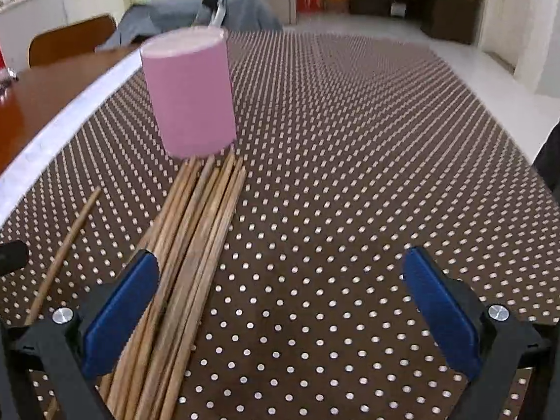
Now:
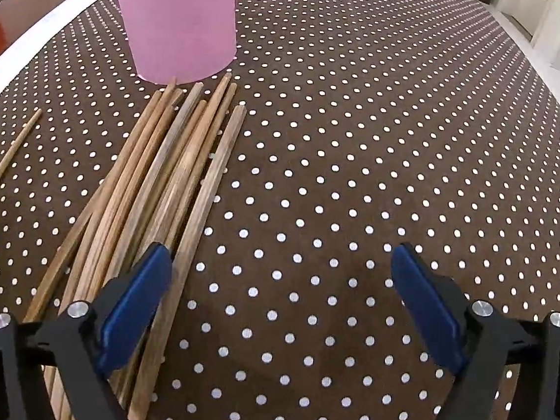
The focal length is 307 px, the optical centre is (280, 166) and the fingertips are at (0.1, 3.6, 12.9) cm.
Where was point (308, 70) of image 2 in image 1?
[292, 144]
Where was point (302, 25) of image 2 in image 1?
[285, 108]
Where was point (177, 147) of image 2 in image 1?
[203, 201]
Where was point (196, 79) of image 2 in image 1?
[209, 153]
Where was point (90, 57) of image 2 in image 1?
[125, 137]
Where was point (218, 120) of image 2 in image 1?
[231, 183]
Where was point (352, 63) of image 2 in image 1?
[329, 137]
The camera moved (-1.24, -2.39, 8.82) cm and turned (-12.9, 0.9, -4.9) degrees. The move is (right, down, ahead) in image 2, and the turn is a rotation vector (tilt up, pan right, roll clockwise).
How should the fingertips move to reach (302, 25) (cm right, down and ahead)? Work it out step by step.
Same point in image 1: (285, 108)
Lens distortion: too large to triangulate
Estimated depth ≈ 26.9 cm
Right of the camera ≈ 2.0 cm
Down from the camera ≈ -13.3 cm
Offset = (right, down, depth) - fingertips = (2.0, -13.3, 26.9) - (0.1, 3.6, 12.9) = (1.9, -16.9, 14.0) cm
Between the fingers? no
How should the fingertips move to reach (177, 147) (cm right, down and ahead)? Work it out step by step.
Same point in image 1: (203, 201)
Lens distortion: small
Without the rotation = (203, 201) rotated by (12.9, -0.9, 4.9) degrees = (198, 125)
Parallax in y = 125 - 147 = -22 px
Pixels from centre = 125 - 166 = -41 px
Depth = (focal length · move down - pixels from centre · move ahead) / parallax = (307 · (-2.39) - (-41) · 8.82) / (-22) = (-733.73 - (-361.62)) / (-22) = -372.11 / (-22) = 16.9 cm
Right of the camera ≈ -5.9 cm
Down from the camera ≈ -1.0 cm
Offset = (right, down, depth) - fingertips = (-5.9, -1.0, 16.9) - (0.1, 3.6, 12.9) = (-6.0, -4.6, 4.0) cm
Between the fingers? no
